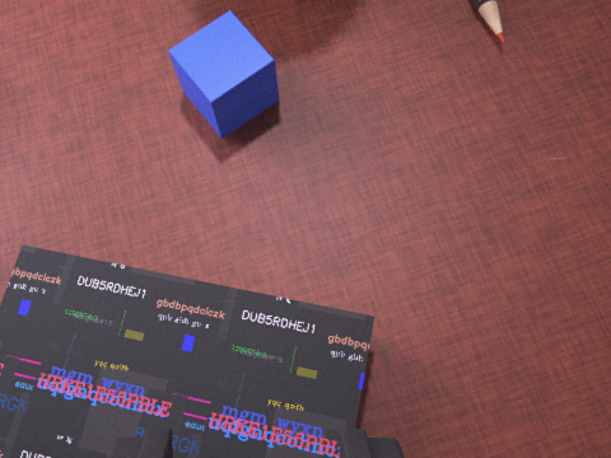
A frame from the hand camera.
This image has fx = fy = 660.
<question>Estimate how far from the lens the spot at pixel (197,431) is. (Unit: mm) Just the number.</question>
<answer>214</answer>
<question>Estimate the true distance between the cube at pixel (225,74) and the spot at pixel (392,388). (Unit: mm) Just the number.</question>
<answer>131</answer>
<question>Measure the spot at pixel (379,309) to the spot at pixel (197,431), straight line. (Unit: mm) Just the number.</question>
<answer>79</answer>
<question>Who's farther from the camera here, the spot at pixel (292,386) or the spot at pixel (248,139)?</question>
<answer>spot at pixel (248,139)</answer>
<question>distance camera the cube at pixel (225,74)
(Unit: mm) Just the number.</question>
<answer>248</answer>
<question>Tell me the distance from the camera to the spot at pixel (392,388). (Unit: mm) Just the number.</question>
<answer>238</answer>
<question>Estimate depth: the spot at pixel (46,126). (Unit: mm) Just the number.</question>
<answer>277</answer>
